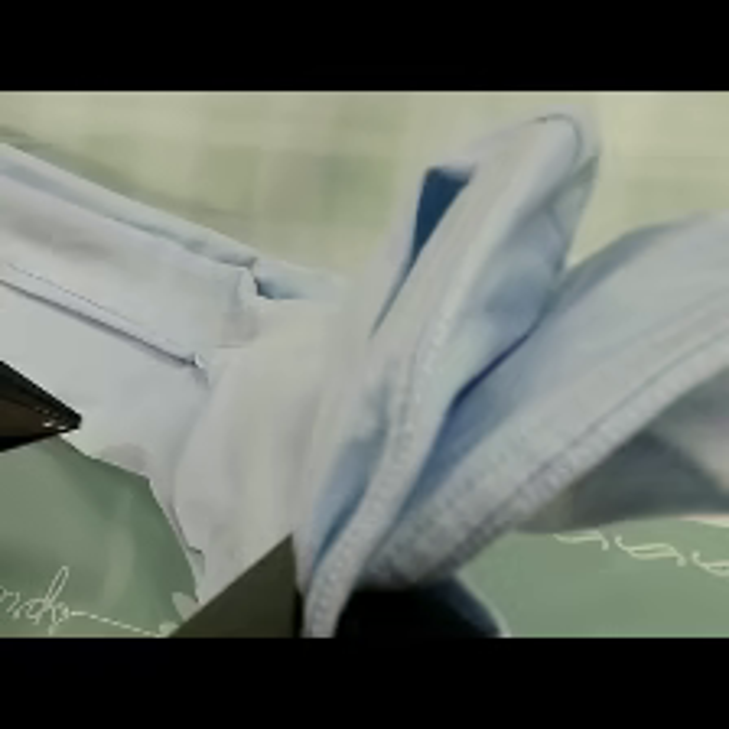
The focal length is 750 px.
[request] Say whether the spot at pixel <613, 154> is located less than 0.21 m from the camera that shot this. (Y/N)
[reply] N.
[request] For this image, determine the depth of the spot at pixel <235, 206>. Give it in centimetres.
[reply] Around 44 cm.
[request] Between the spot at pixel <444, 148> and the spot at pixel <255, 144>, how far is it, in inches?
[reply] Around 4 in.
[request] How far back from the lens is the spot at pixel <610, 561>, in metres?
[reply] Around 0.37 m.
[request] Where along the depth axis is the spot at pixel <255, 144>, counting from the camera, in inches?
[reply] Around 17 in.
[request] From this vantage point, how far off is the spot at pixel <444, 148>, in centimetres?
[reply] Around 40 cm.
